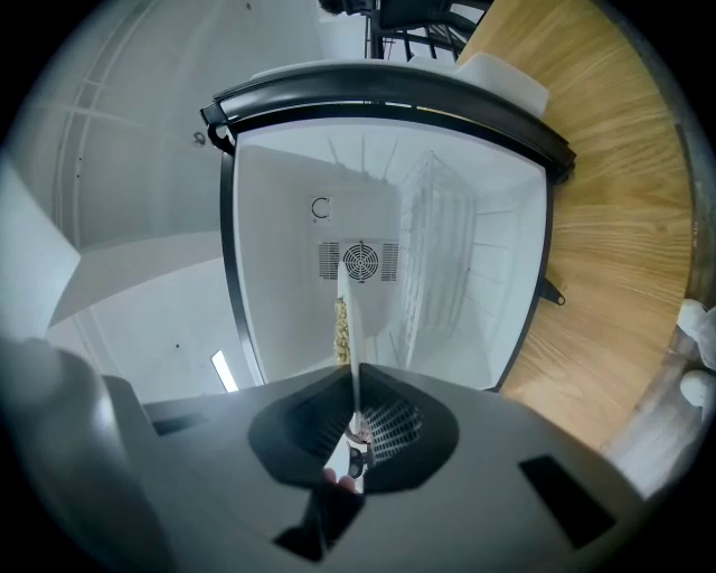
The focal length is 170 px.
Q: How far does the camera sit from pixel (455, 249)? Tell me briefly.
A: In this image, the depth of pixel (455, 249) is roughly 34.8 cm.
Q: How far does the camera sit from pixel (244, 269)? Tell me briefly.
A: In this image, the depth of pixel (244, 269) is roughly 18.5 cm.
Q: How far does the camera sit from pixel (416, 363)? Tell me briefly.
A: In this image, the depth of pixel (416, 363) is roughly 30.7 cm.
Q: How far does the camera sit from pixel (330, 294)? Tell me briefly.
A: In this image, the depth of pixel (330, 294) is roughly 40.3 cm.
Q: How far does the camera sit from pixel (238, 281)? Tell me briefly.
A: In this image, the depth of pixel (238, 281) is roughly 18.5 cm.
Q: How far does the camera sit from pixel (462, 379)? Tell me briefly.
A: In this image, the depth of pixel (462, 379) is roughly 25.1 cm.
